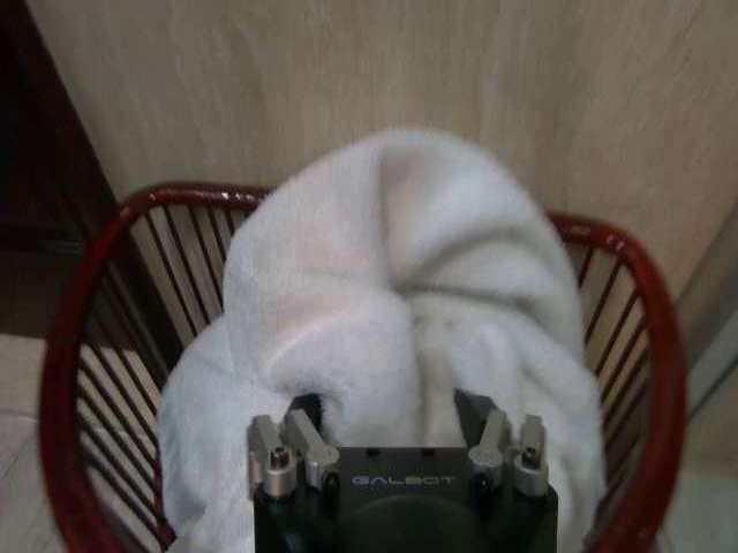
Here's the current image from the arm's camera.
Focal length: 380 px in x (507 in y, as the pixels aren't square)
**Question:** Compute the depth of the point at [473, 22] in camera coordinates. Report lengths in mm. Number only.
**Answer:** 218

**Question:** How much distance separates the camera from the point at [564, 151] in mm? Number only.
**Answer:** 251

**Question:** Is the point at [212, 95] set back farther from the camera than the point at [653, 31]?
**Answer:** yep

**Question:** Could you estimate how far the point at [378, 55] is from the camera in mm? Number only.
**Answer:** 234

